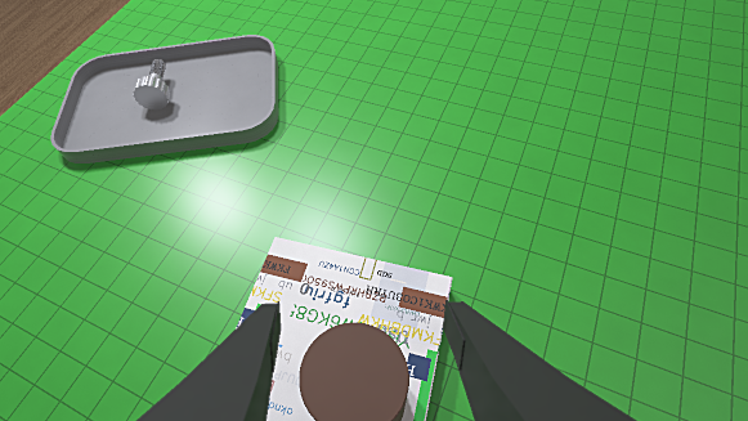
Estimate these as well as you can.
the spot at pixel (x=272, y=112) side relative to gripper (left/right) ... Left
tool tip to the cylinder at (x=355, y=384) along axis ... 7 cm
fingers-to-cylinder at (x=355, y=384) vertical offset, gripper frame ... 10 cm down
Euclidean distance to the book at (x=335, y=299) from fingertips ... 21 cm
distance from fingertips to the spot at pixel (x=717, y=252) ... 38 cm
